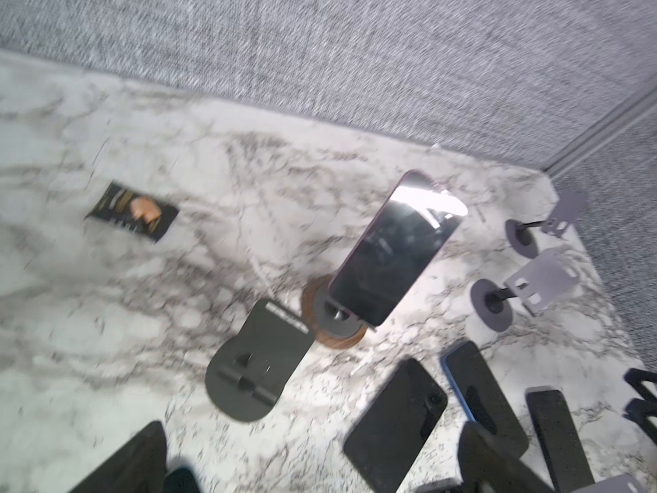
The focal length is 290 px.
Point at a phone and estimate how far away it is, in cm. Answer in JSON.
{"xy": [468, 373], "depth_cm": 40.1}
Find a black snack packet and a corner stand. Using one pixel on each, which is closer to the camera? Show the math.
Black snack packet: pixel (141, 214), depth: about 32.6 cm
Corner stand: pixel (340, 329), depth: about 36.3 cm
Comparison: 32.6 < 36.3
Answer: black snack packet
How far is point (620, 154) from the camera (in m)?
0.636
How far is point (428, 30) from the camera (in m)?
0.461
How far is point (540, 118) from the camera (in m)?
0.635
